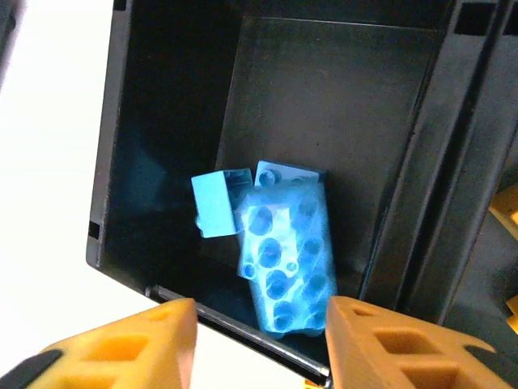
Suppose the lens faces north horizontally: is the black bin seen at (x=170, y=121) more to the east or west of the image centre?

west

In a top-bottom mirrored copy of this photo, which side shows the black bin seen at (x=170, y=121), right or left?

left

